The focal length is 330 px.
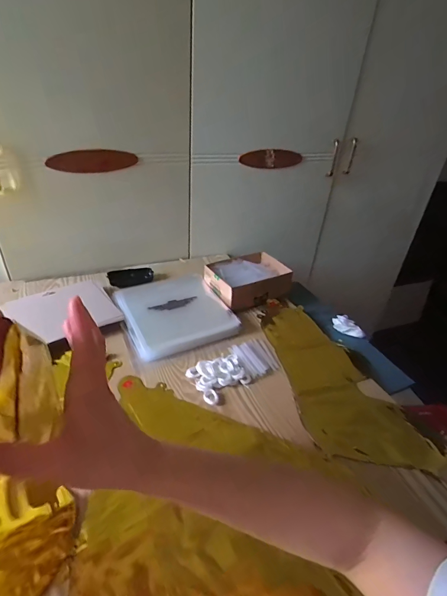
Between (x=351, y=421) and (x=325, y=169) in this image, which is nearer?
(x=351, y=421)

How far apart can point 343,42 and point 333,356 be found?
2.779 ft

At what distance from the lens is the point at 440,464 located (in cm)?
51.4

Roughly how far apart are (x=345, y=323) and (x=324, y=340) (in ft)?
0.30

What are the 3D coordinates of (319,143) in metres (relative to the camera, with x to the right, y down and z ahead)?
(0.302, -0.485, 1.051)

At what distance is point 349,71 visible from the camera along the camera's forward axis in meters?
0.93

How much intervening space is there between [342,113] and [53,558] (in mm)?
1151

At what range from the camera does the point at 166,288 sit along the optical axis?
833mm

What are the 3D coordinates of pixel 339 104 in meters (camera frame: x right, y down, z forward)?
(0.337, -0.560, 0.972)

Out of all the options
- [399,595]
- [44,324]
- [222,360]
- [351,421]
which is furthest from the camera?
[44,324]

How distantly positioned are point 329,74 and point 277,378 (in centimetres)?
89.3

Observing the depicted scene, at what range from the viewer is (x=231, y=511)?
0.856ft

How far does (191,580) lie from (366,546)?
0.21m

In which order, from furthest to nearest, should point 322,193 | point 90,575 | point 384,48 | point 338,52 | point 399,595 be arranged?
point 322,193 > point 338,52 > point 384,48 > point 90,575 > point 399,595

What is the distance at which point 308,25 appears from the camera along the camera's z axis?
0.96 meters

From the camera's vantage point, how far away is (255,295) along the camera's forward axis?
0.81 metres

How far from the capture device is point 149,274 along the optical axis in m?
0.87

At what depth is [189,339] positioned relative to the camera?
682 mm

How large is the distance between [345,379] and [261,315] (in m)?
0.23

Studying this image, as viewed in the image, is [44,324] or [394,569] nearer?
[394,569]

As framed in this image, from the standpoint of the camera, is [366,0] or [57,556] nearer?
[57,556]

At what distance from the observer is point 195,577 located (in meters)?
0.37

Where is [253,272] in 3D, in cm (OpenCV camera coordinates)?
(7.3, -6.3, 82.4)
